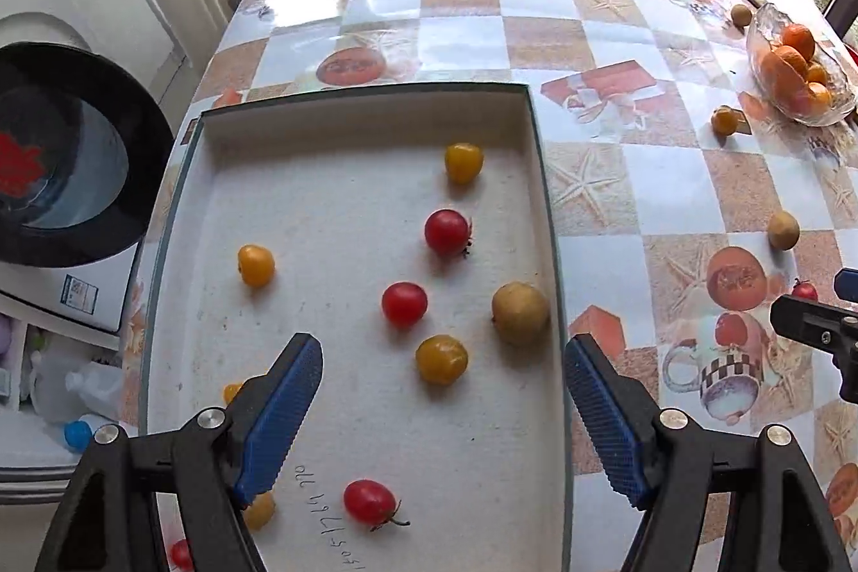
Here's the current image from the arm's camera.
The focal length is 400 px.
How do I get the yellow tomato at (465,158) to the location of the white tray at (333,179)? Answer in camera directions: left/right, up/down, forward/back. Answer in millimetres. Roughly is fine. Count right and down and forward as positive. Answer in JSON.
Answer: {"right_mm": -76, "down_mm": 8, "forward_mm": 19}
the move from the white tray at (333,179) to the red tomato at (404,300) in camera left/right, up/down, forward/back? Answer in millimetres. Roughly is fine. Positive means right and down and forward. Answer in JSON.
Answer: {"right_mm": 47, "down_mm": 63, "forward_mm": -48}
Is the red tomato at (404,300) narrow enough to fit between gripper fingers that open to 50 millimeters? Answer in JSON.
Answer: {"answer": true}
